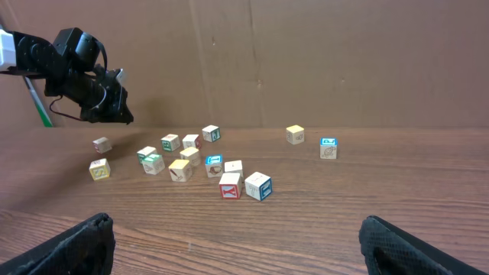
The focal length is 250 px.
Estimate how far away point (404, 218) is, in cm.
32.2
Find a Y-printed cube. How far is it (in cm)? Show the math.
Position in the image: (258, 180)
Endpoints: (246, 179), (271, 192)
Span in pixels = sqrt((271 - 246)^2 + (192 - 179)^2) = 28 px
Physical span: about 4.6 cm
Depth = focal length * physical span / span in pixels = 250 * 4.6 / 28 = 41.1 cm
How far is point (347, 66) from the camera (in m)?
0.53
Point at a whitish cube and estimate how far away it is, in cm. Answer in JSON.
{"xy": [99, 169], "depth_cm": 50.5}
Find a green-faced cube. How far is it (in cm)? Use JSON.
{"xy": [211, 132], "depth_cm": 59.7}
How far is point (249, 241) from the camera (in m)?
0.32
